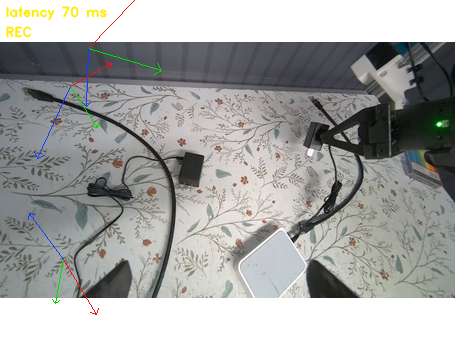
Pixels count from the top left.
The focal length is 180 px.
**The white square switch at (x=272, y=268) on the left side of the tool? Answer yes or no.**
No.

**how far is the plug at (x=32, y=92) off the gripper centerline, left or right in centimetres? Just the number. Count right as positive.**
-31.5

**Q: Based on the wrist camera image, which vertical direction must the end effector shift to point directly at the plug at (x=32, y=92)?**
up

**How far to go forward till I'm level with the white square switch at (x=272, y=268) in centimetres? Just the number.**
11.6

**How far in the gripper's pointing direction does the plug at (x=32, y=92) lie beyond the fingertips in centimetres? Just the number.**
26.9

